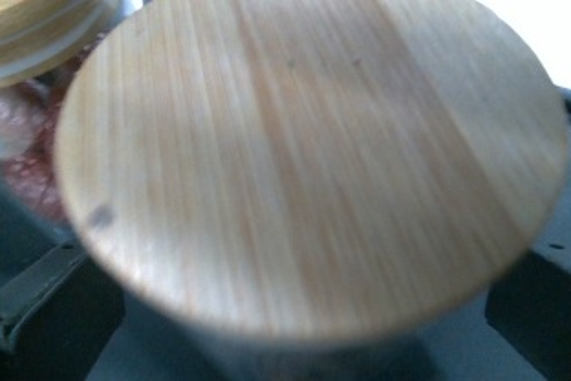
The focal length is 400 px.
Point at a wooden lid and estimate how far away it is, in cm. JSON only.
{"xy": [313, 143], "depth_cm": 5.2}
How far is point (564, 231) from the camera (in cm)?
13.7
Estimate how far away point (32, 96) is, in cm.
9.8
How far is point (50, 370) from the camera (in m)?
0.066
